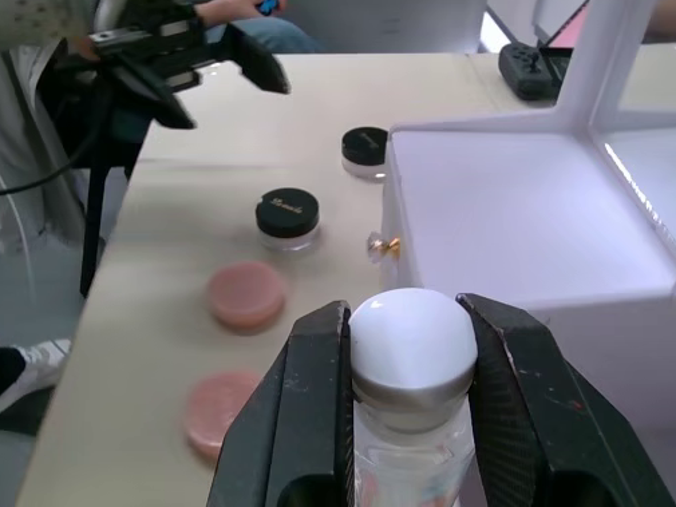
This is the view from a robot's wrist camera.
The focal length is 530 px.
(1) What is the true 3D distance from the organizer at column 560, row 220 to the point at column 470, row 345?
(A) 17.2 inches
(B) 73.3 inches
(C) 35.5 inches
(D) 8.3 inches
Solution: D
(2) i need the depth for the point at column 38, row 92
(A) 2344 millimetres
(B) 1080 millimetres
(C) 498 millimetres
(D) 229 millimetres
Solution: B
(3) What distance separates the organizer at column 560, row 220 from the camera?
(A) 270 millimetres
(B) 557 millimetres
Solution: A
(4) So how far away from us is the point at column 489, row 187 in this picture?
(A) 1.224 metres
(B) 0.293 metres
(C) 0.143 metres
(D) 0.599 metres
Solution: B
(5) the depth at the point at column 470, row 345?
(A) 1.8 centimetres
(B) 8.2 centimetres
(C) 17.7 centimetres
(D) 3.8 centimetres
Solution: B
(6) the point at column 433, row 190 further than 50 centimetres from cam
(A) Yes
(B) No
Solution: B
